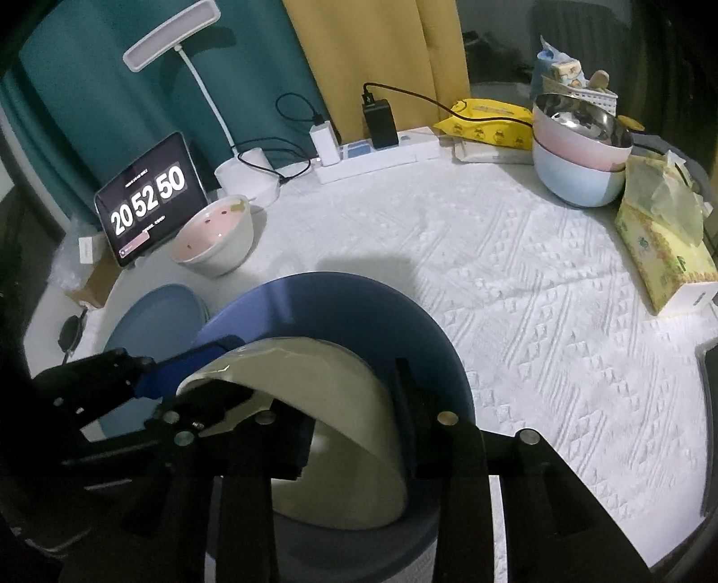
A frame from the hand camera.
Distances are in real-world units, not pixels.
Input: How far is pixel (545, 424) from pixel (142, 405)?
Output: Roughly 36.0 cm
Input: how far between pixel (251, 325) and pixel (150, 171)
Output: Roughly 44.6 cm
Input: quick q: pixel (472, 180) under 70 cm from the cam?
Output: Yes
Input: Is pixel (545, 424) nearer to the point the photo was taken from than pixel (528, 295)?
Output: Yes
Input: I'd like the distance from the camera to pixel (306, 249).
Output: Roughly 30.1 cm
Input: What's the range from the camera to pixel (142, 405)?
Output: Roughly 21.0 cm
